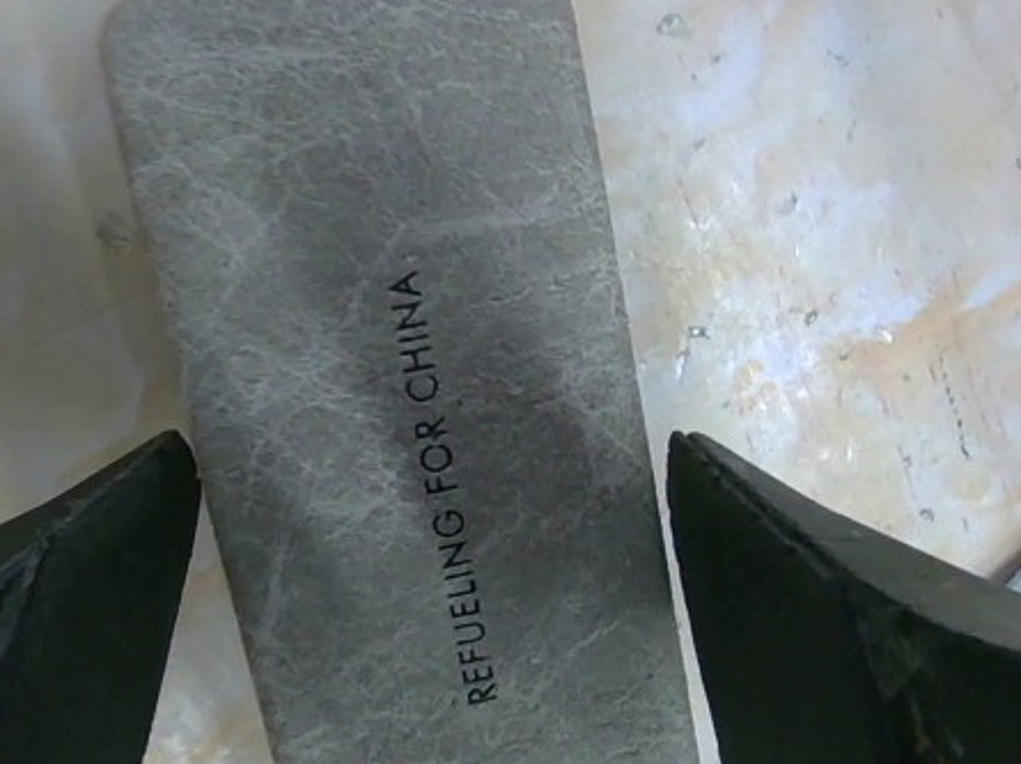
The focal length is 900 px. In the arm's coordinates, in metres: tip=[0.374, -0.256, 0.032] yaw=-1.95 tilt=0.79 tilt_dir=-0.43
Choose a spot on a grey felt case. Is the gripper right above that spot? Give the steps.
Grey felt case: at (361, 152)
Spot straight below the gripper: (432, 458)
Gap right in the image ≈ -0.010 m
Gap up in the image ≈ 0.048 m
Image right, in the arm's axes = (cos(yaw), sin(yaw)) = (cos(-1.95), sin(-1.95)) = (-0.370, -0.929)
Image up, in the arm's axes = (-sin(yaw), cos(yaw)) = (0.929, -0.370)
Move = gap right × image right + gap up × image up = -0.010 × (-0.370, -0.929) + 0.048 × (0.929, -0.370) = (0.048, -0.008) m
Goal = tip + move = (0.374, -0.256) + (0.048, -0.008) = (0.422, -0.264) m
Distance to move = √(0.048² + (-0.008)²) = 0.049 m
Lined up (within 0.02 m)? 0.049 ≥ 0.02, so no
